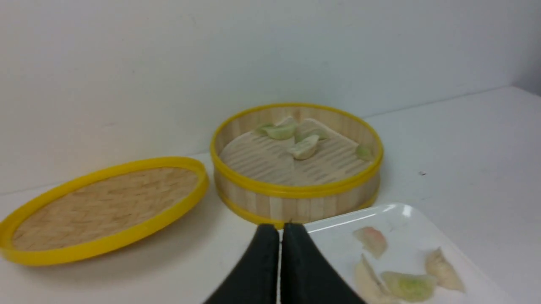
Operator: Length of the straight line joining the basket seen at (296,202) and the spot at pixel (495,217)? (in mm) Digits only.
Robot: 277
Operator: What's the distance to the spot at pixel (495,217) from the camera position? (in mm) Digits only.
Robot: 521
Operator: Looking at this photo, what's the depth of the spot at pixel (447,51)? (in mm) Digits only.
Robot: 785
